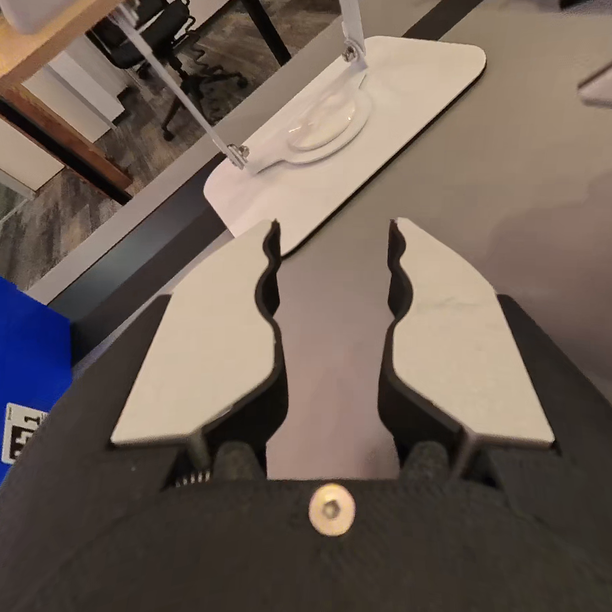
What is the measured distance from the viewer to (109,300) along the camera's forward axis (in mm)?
338

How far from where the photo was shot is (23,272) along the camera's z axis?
8.494ft

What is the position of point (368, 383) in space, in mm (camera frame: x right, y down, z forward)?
(31, 34, 178)

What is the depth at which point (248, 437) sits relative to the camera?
7.6cm

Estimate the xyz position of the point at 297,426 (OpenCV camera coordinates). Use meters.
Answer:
(-0.003, 0.056, 0.188)

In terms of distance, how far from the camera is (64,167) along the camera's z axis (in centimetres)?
340.0

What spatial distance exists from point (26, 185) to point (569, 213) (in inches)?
168.39

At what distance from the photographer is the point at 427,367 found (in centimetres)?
7.4

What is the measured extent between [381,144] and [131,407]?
0.232m

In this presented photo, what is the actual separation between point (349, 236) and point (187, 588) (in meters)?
0.197

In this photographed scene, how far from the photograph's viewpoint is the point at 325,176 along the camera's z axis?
0.259 meters

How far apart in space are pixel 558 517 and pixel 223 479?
4.8 centimetres

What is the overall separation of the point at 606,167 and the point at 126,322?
33.2 cm

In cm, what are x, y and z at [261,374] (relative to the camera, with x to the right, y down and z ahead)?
(-0.8, 1.2, 7.5)

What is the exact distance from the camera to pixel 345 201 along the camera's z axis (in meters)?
0.242

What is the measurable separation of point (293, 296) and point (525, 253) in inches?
5.06

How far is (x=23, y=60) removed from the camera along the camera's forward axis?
15.9 cm

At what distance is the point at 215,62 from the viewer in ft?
9.513
